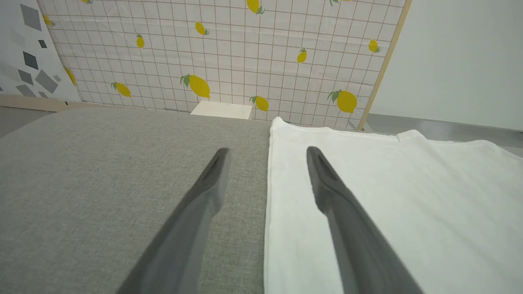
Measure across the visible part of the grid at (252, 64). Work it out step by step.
Real size ≈ 127.5 cm
Edge pixels: (64, 64), (382, 64)
Size in pixels = 382 − 64 = 318 px
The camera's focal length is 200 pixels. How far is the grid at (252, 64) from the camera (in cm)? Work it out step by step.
Distance from the camera = focal length × real size ÷ size in pixels = 200 × 127.5 ÷ 318 = 80.2 cm
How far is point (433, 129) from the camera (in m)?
1.028
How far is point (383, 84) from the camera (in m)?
0.913
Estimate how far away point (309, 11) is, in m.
0.638
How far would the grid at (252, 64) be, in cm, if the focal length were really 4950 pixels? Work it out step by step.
Distance from the camera = focal length × real size ÷ size in pixels = 4950 × 127.5 ÷ 318 = 1984.7 cm
